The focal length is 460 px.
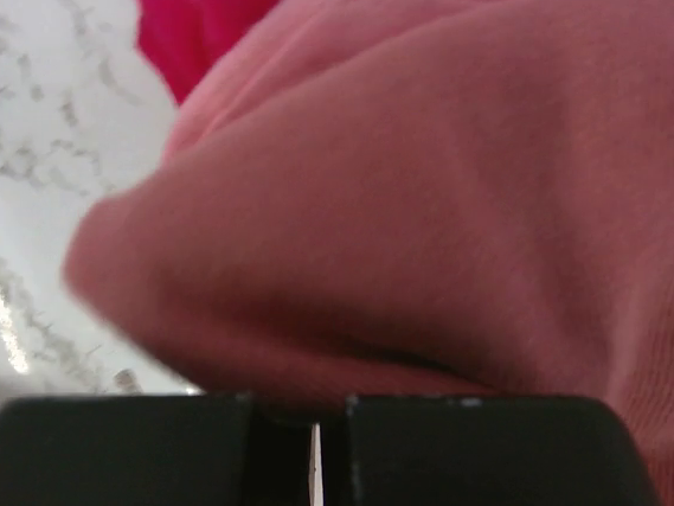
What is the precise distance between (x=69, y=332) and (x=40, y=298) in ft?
0.047

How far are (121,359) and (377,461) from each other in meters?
0.146

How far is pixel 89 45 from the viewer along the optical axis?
5.05 inches

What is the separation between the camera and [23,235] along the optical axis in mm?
141

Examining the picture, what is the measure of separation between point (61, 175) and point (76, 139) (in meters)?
0.012

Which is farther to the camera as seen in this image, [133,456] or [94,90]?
[94,90]

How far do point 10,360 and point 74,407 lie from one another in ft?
0.497

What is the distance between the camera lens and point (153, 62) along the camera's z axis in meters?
0.128

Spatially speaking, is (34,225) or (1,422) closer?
(1,422)

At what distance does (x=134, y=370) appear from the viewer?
156 mm

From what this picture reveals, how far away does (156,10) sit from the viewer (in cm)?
12.3

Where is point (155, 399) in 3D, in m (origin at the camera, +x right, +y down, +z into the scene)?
(-0.014, 0.011, 0.034)

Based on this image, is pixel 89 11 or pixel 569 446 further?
pixel 89 11

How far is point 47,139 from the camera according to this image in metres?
0.134

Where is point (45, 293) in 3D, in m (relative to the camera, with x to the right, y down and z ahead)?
(-0.095, 0.013, 0.147)

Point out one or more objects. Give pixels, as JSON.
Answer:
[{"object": "coral cloth", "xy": [445, 174]}]

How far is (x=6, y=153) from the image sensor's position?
0.135 meters

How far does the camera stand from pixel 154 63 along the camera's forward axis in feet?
0.420
